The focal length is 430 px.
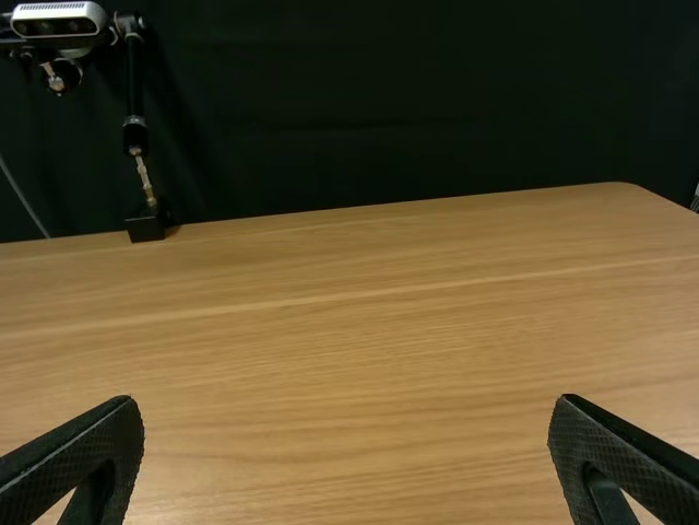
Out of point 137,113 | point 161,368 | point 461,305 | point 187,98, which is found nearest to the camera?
point 161,368

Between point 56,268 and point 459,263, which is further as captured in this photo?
point 56,268

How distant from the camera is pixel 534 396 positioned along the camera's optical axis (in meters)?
0.29

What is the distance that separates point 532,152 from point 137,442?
737mm

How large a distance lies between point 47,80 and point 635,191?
2.521 feet

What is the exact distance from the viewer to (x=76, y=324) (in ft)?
1.37

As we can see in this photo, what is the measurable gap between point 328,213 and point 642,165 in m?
0.55

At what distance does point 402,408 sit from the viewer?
295 mm

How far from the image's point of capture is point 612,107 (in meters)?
0.67

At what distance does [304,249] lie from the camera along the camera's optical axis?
518 millimetres

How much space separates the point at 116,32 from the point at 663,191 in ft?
3.01

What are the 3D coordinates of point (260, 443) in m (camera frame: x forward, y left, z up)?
(0.278, 0.054, -0.118)

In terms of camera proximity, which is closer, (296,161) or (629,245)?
(629,245)

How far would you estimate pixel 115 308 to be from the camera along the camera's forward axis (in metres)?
0.44

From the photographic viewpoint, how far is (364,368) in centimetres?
33.3

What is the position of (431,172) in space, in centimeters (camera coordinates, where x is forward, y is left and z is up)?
(70.8, -14.9, 15.4)

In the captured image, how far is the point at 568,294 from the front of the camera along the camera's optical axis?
39.6 cm

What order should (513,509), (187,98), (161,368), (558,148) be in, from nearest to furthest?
(513,509) → (161,368) → (187,98) → (558,148)

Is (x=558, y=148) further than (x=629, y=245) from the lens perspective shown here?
Yes

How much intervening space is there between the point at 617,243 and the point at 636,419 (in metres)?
0.27

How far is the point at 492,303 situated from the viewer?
393 mm

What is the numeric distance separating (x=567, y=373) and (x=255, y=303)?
0.919 feet

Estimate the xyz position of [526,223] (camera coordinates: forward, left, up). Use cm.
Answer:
(53.2, -23.2, 5.1)
